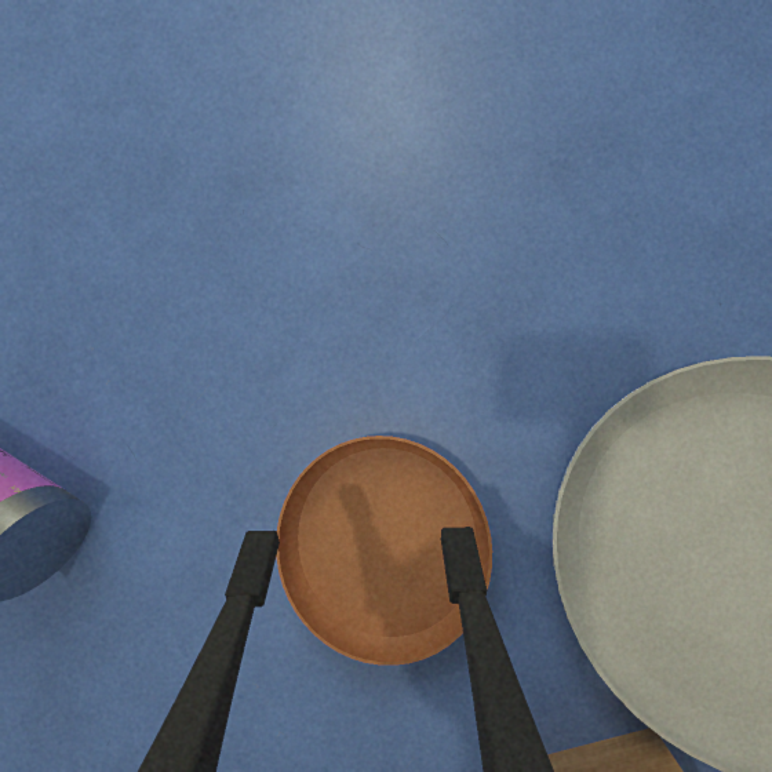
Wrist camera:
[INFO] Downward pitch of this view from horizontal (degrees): 78°
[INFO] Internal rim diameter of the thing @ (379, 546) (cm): 9.9 centimeters
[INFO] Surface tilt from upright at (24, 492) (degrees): 19°
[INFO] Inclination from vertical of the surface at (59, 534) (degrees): 0°
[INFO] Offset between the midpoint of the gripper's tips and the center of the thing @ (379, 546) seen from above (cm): 1.8 centimeters
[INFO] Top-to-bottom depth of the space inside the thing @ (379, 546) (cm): 1.3 centimeters
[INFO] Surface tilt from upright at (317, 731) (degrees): 90°
